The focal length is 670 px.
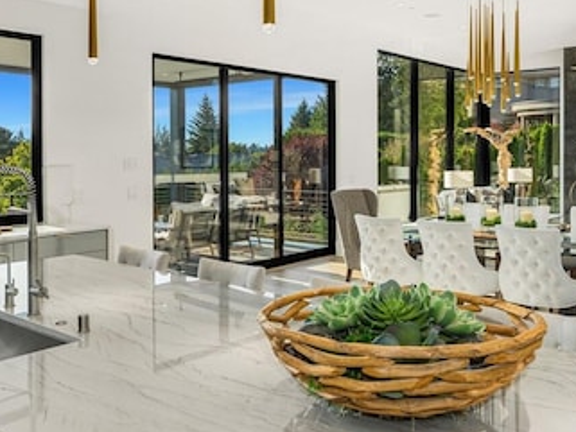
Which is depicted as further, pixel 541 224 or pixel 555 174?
pixel 555 174

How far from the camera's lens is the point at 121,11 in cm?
588

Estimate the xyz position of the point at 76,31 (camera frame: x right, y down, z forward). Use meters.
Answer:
(-1.77, -1.55, 5.65)

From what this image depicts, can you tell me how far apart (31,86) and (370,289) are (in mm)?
4836

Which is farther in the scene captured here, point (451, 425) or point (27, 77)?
point (27, 77)

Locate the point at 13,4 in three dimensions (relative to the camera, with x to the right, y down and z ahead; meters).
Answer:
(-2.13, -1.64, 5.23)

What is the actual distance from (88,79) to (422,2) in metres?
3.53

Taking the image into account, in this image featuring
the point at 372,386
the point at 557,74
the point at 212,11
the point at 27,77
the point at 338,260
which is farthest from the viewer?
the point at 557,74

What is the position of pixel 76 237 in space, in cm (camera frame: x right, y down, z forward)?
(-160, 16, 507)

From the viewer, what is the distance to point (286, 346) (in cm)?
123

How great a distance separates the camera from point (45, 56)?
215 inches

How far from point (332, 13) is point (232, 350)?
21.0ft

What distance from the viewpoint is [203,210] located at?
684 cm

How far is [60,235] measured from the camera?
16.1 feet

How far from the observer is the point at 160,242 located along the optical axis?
6.44m

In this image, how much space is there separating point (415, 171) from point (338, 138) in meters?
1.77

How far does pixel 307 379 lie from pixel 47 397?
0.57m

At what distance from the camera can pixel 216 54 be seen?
6.78 meters

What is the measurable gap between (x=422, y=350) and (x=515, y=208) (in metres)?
5.19

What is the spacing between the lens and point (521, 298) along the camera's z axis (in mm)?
4390

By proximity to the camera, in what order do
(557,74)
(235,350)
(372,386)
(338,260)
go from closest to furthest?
1. (372,386)
2. (235,350)
3. (338,260)
4. (557,74)

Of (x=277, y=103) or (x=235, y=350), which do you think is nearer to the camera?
(x=235, y=350)

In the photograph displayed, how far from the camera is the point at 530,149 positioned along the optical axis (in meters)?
11.1
